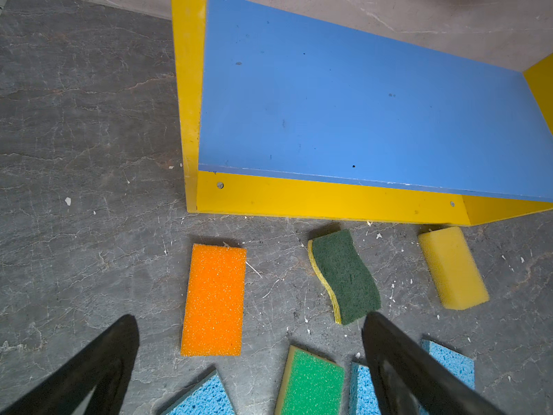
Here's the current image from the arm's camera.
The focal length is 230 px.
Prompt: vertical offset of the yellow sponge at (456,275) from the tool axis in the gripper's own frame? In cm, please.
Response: 17.5 centimetres down

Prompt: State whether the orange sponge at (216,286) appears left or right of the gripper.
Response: left

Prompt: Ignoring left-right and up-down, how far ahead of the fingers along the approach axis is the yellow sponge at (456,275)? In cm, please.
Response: about 20.8 centimetres

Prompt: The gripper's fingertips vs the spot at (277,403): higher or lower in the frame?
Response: higher

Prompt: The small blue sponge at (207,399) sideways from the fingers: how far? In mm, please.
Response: 48 millimetres left

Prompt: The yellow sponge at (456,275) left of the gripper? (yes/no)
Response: no

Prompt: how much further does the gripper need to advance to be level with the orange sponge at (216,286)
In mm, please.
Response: about 145 millimetres

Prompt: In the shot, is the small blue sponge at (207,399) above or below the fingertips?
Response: below

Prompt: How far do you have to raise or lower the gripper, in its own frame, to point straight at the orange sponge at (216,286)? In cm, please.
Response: 12.8 centimetres down

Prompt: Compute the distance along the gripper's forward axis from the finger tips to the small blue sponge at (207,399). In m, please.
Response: about 0.070 metres

